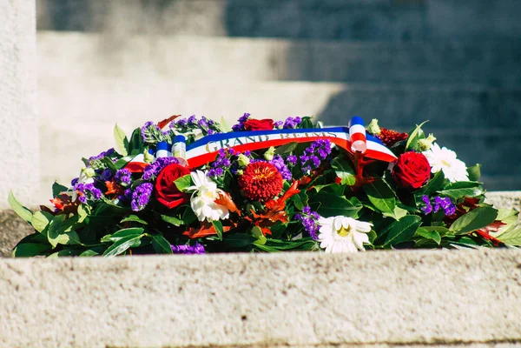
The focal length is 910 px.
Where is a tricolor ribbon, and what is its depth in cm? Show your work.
Position in the image: (283, 137)
Endpoints: (129, 163), (379, 140)
Apparent size = sqrt((379 - 129)^2 + (163 - 140)^2) = 251 px
Actual size ≈ 36.0 cm
Depth = focal length * actual size / apparent size = 910 * 36.0 / 251 = 130.5 cm
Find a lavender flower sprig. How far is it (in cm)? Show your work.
Position in the image: (438, 205)
Endpoints: (422, 201), (455, 207)
Apparent size = sqrt((455 - 422)^2 + (207 - 201)^2) = 34 px
Actual size ≈ 4.8 cm
Depth = focal length * actual size / apparent size = 910 * 4.8 / 34 = 128.5 cm
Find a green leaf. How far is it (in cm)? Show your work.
Position in the image: (474, 220)
Endpoints: (450, 230), (497, 210)
Apparent size = sqrt((497 - 450)^2 + (230 - 210)^2) = 51 px
Actual size ≈ 7.1 cm
Depth = focal length * actual size / apparent size = 910 * 7.1 / 51 = 126.7 cm
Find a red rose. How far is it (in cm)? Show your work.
Position in the image: (169, 187)
Endpoints: (169, 208), (173, 163)
Apparent size = sqrt((173 - 169)^2 + (208 - 163)^2) = 45 px
Actual size ≈ 6.0 cm
Depth = focal length * actual size / apparent size = 910 * 6.0 / 45 = 121.3 cm
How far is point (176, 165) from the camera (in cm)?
125.7
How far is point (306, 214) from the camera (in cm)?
125.8
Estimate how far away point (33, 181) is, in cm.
156.0
